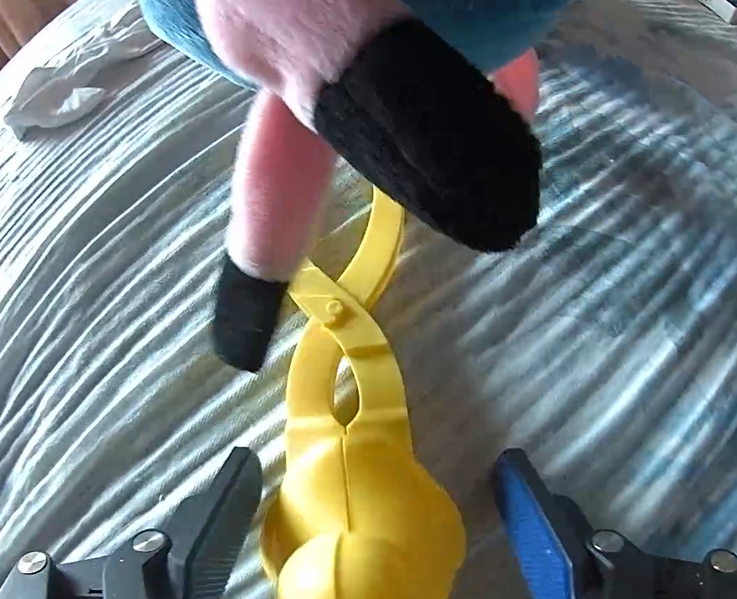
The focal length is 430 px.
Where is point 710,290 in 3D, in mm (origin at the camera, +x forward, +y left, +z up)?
(131, -134, 7)

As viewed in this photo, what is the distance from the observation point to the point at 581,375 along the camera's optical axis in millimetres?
124

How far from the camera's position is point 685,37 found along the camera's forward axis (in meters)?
0.197

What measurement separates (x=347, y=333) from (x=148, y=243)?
3.67 inches

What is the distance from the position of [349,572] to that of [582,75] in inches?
8.91

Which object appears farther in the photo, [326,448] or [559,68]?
[559,68]

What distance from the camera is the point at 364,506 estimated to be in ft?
0.286

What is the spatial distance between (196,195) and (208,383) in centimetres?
7.7

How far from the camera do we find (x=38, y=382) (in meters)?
0.138

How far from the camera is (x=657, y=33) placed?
0.642ft

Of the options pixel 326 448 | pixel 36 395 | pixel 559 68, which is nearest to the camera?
pixel 326 448

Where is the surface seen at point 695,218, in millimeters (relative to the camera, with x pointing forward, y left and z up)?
(142, -137, 38)

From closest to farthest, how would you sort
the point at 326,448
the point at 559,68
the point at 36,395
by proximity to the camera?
1. the point at 326,448
2. the point at 36,395
3. the point at 559,68

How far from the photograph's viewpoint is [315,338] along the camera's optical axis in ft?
0.406

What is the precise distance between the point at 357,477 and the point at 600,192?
0.137 meters

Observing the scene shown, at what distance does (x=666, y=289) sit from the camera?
13.2cm

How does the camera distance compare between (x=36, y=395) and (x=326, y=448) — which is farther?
(x=36, y=395)

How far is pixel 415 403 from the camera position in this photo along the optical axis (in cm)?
12.5

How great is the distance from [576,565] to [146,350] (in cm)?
14.4

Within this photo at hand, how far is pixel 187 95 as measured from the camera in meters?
0.187

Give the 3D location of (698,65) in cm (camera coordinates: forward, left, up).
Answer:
(18.5, -20.8, 15.6)

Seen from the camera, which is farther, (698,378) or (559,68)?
(559,68)

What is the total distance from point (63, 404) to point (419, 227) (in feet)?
0.494
